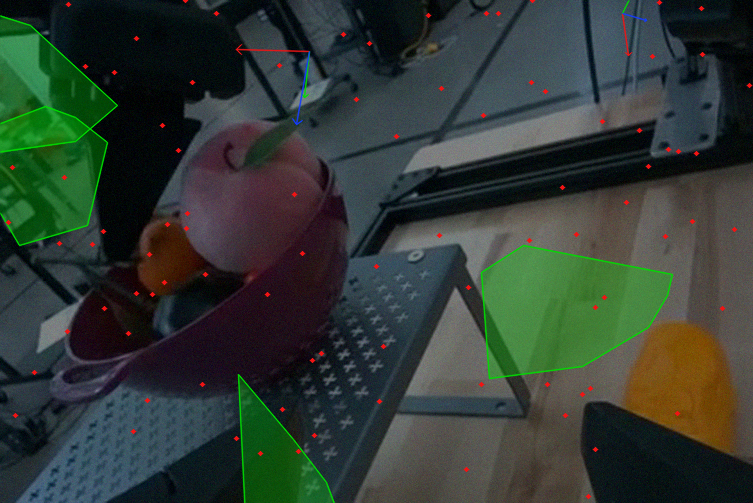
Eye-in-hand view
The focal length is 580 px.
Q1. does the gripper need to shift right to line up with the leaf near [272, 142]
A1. no

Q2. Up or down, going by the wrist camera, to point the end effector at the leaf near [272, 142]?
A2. up

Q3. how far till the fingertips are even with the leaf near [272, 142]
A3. about 17.1 centimetres

